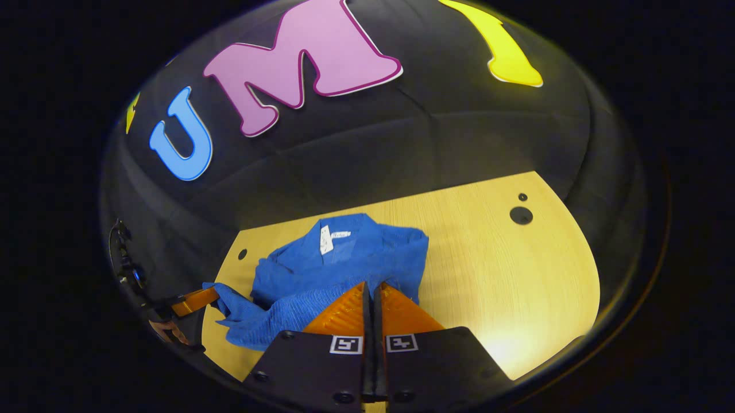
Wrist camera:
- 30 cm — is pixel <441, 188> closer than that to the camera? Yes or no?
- no
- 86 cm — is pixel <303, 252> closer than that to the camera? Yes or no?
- yes
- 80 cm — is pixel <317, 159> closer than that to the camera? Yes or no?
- yes
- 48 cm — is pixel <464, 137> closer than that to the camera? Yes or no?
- yes
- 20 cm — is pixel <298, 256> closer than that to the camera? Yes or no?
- no
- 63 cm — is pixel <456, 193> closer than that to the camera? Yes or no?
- yes
